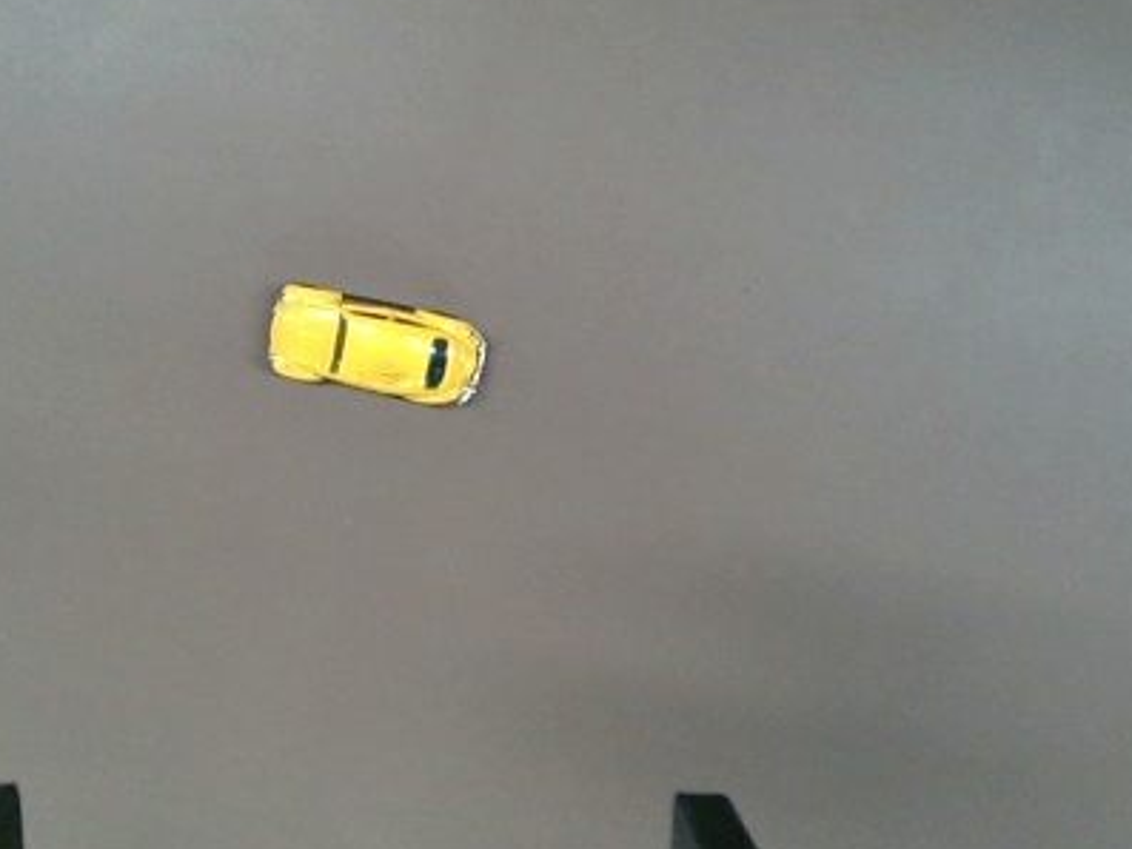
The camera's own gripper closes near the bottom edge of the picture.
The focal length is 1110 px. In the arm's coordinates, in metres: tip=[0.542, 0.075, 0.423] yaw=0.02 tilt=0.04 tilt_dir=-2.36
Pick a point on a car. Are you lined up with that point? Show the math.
Car: at (374, 346)
Spot straight below the gripper: (426, 409)
Offset right in the picture ~ -0.024 m
Offset up in the picture ~ 0.036 m
Picture right, in the arm's axes = (cos(yaw), sin(yaw)) = (cos(0.02), sin(0.02)) = (1.000, 0.020)
Picture up, in the arm's axes = (-sin(yaw), cos(yaw)) = (-0.020, 1.000)
Move = offset right * picture right + offset up * picture up = -0.024 * (1.000, 0.020) + 0.036 * (-0.020, 1.000) = (-0.025, 0.036) m
New position = tip + move = (0.542, 0.075) + (-0.025, 0.036) = (0.517, 0.111) m
Distance to move = sqrt((-0.025)**2 + 0.036**2) = 0.044 m
Lined up (within 0.02 m)? 0.044 >= 0.02, so no
